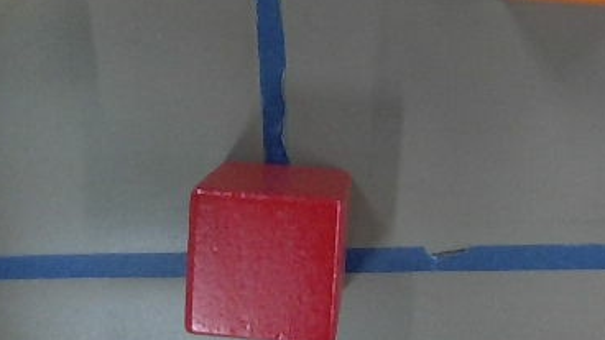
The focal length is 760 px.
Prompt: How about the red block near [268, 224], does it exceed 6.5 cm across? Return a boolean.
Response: false

